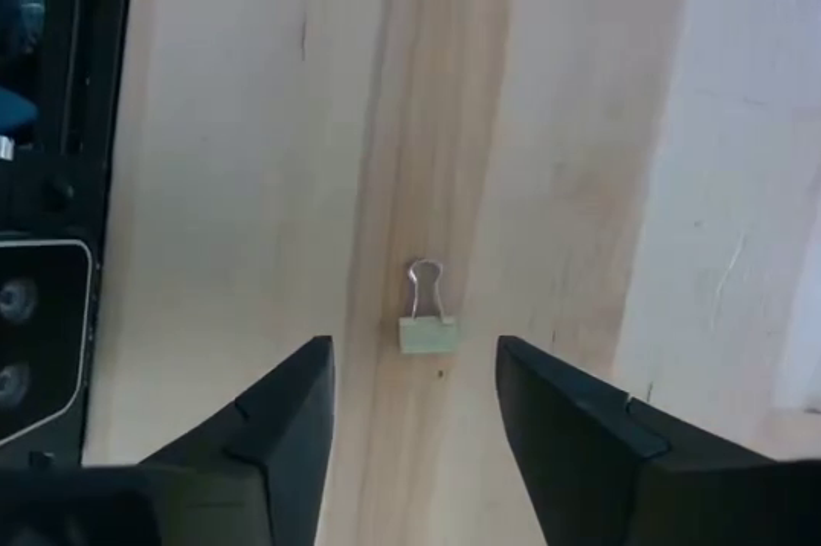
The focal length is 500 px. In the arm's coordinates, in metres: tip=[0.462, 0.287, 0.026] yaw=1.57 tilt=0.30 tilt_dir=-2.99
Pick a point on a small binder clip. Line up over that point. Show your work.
Small binder clip: at (426, 324)
Spot straight below the gripper: (422, 338)
Offset right in the image ≈ 0.001 m
Offset up in the image ≈ 0.003 m
Image right, in the arm's axes = (cos(yaw), sin(yaw)) = (cos(1.57), sin(1.57)) = (0.001, 1.000)
Image up, in the arm's axes = (-sin(yaw), cos(yaw)) = (-1.000, 0.001)
Move = offset right * image right + offset up * image up = 0.001 * (0.001, 1.000) + 0.003 * (-1.000, 0.001) = (-0.003, 0.001) m
Goal = tip + move = (0.462, 0.287) + (-0.003, 0.001) = (0.459, 0.288) m
Length of the move = sqrt((-0.003)^2 + 0.001^2) = 0.003 m
Lined up already (within 0.02 m)? 0.003 < 0.02, so yes
